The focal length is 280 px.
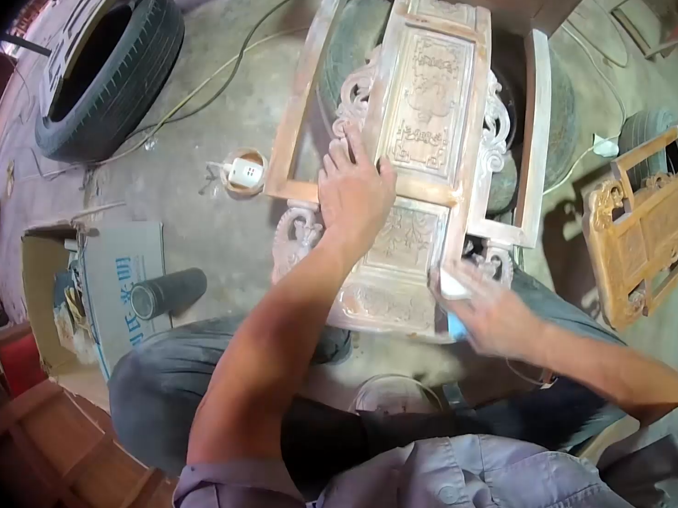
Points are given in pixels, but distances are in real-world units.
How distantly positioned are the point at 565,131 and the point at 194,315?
0.903m

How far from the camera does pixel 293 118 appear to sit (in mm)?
385

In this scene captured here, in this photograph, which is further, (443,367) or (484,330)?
(443,367)

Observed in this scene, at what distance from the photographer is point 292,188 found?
400 millimetres

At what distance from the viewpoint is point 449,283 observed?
35.5 centimetres

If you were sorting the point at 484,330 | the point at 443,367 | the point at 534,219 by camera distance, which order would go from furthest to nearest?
the point at 443,367 → the point at 534,219 → the point at 484,330

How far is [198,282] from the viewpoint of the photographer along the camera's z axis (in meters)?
0.566

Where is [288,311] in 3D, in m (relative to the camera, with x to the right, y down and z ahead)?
(-0.042, 0.047, 0.229)

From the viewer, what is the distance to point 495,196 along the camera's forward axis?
1.310ft

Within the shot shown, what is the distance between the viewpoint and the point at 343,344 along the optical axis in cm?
51.6

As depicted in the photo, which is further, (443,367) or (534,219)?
(443,367)

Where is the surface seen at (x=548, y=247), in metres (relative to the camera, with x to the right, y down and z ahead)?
(0.527, -0.021, 0.576)

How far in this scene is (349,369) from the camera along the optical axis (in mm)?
620

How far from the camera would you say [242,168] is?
1.780 feet

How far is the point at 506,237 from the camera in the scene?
367mm

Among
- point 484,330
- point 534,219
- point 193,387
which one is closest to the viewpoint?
point 193,387

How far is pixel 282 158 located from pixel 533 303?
1.618ft

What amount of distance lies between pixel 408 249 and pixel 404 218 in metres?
0.044

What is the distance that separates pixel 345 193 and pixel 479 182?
0.647 ft

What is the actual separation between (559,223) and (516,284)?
0.294m

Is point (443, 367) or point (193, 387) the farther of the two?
point (443, 367)

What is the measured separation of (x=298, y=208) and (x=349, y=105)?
169 millimetres

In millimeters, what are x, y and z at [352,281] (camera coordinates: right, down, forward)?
(19, 38, 399)
